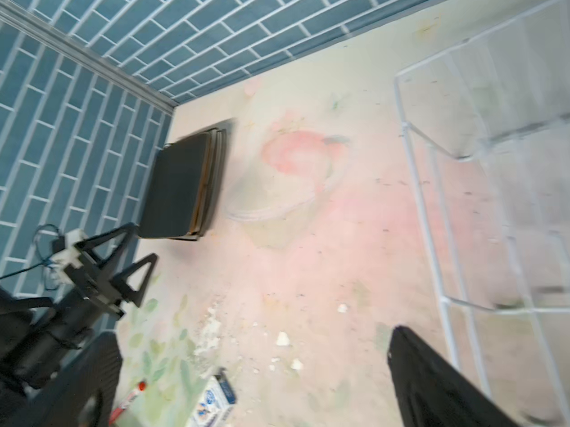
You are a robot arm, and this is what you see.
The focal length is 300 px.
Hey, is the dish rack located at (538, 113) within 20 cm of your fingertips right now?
no
